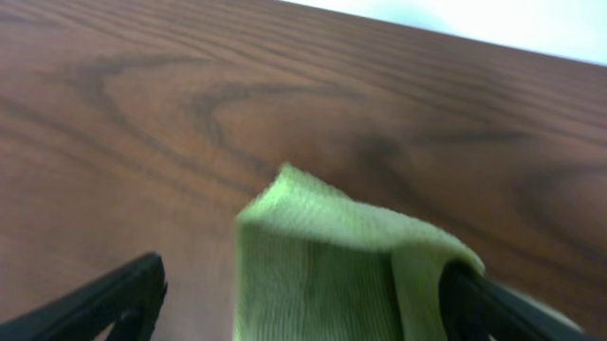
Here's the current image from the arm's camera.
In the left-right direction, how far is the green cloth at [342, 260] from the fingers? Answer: For the green cloth at [342, 260]: 2.3 centimetres right.
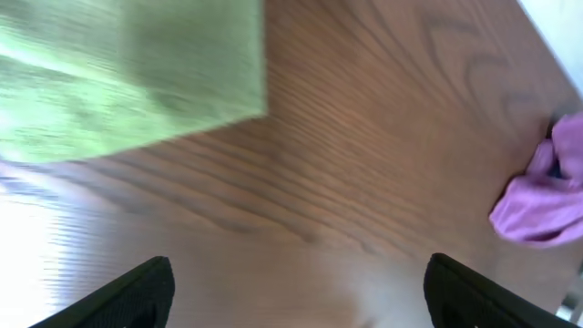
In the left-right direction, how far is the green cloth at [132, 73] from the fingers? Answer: For the green cloth at [132, 73]: 10.2 centimetres left.
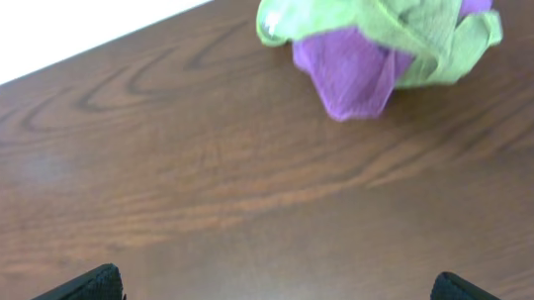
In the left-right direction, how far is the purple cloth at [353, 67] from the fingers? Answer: For the purple cloth at [353, 67]: 8.3 centimetres right.
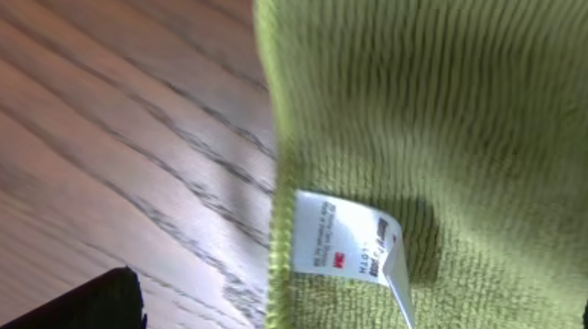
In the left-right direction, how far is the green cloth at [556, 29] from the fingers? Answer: For the green cloth at [556, 29]: 4.1 centimetres right.
